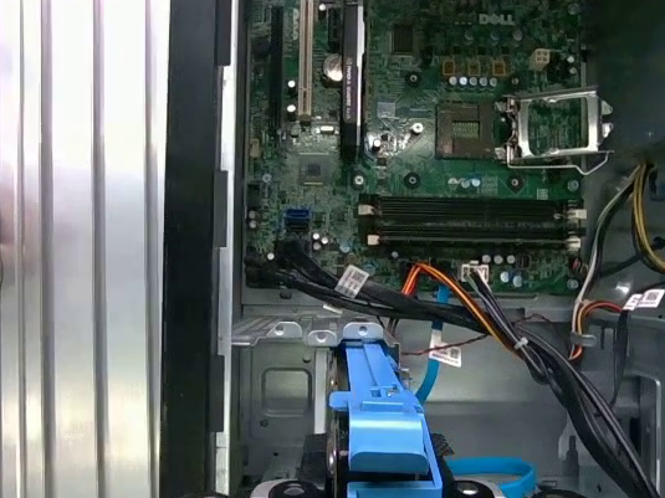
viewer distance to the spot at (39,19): 38.1 cm
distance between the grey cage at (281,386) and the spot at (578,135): 28.5 cm
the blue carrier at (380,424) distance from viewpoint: 11.6 cm
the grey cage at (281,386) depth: 36.4 cm
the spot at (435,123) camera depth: 36.0 cm
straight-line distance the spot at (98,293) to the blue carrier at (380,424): 31.8 cm
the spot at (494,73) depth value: 35.5 cm
